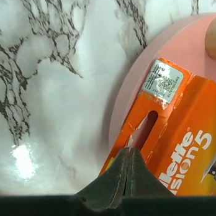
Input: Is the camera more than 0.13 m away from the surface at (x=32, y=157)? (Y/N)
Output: Y
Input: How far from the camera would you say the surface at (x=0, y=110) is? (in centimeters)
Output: 15 cm
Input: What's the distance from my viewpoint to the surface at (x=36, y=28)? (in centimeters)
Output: 14 cm
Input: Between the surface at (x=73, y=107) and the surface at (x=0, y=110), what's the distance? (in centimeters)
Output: 4 cm
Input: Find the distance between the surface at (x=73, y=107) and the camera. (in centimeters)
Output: 17 cm
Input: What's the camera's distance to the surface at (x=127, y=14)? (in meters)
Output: 0.16 m
